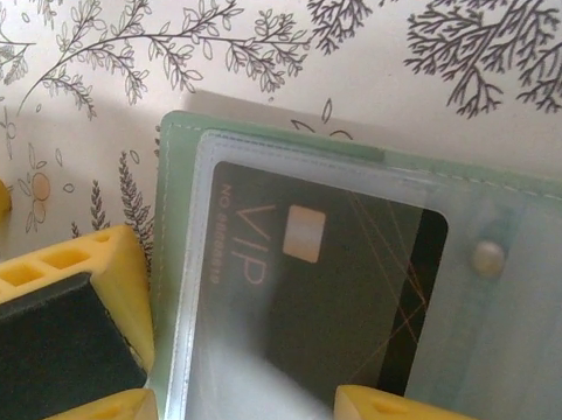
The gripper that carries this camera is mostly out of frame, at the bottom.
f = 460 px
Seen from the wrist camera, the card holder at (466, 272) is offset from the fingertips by 3.9 centimeters to the right.
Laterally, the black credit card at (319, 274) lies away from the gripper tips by 1.5 centimeters to the right.
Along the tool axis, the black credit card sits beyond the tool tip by 1.4 centimeters.
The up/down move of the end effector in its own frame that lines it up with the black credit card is 2.3 centimeters up.
